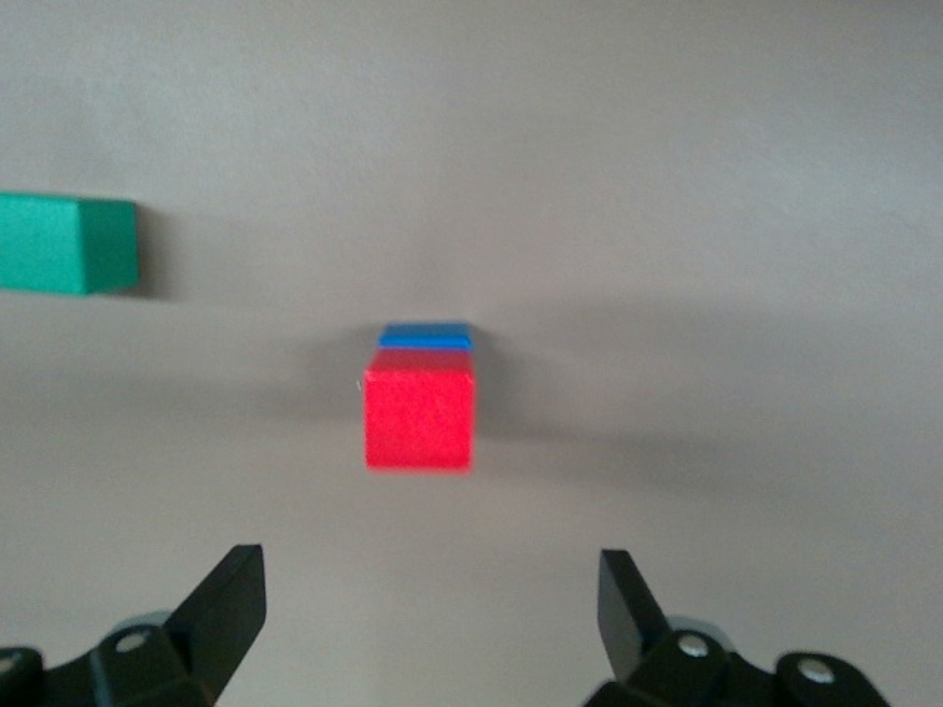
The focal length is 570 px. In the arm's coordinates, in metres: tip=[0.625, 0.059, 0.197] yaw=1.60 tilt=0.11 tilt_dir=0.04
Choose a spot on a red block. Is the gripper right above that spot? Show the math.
Red block: pixel (417, 389)
Where the gripper would land: (449, 436)
Offset right in the picture ≈ -0.013 m
Offset up in the picture ≈ 0.022 m
Picture right, in the arm's axes = (cos(yaw), sin(yaw)) = (cos(1.60), sin(1.60)) = (-0.029, 1.000)
Picture up, in the arm's axes = (-sin(yaw), cos(yaw)) = (-1.000, -0.029)
Move = offset right · picture right + offset up · picture up = -0.013 · (-0.029, 1.000) + 0.022 · (-1.000, -0.029) = (-0.022, -0.014) m
Target = tip + move = (0.625, 0.059) + (-0.022, -0.014) = (0.603, 0.045) m
Length of the move = √((-0.022)² + (-0.014)²) = 0.026 m
Lined up (within 0.02 m)? 0.026 ≥ 0.02, so no
